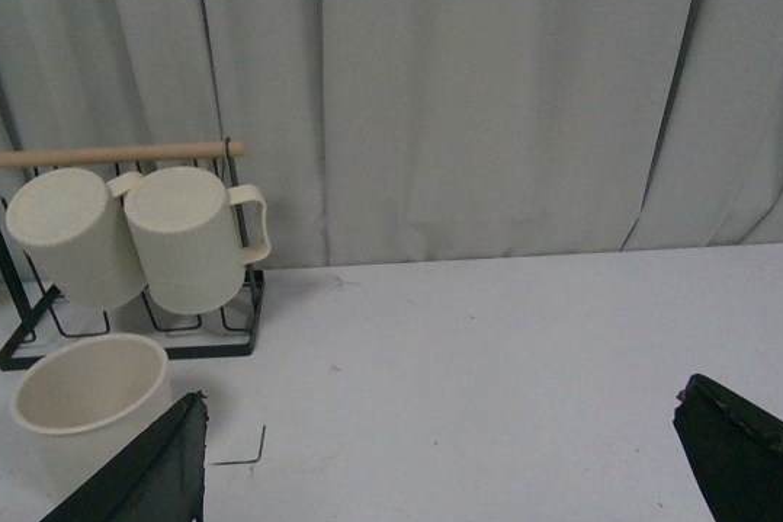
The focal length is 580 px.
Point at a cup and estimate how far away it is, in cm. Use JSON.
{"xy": [92, 396], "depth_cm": 41.6}
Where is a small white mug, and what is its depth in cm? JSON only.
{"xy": [67, 218], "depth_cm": 42.4}
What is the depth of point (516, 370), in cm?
50.7
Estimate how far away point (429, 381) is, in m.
0.497
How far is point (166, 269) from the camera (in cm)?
44.6
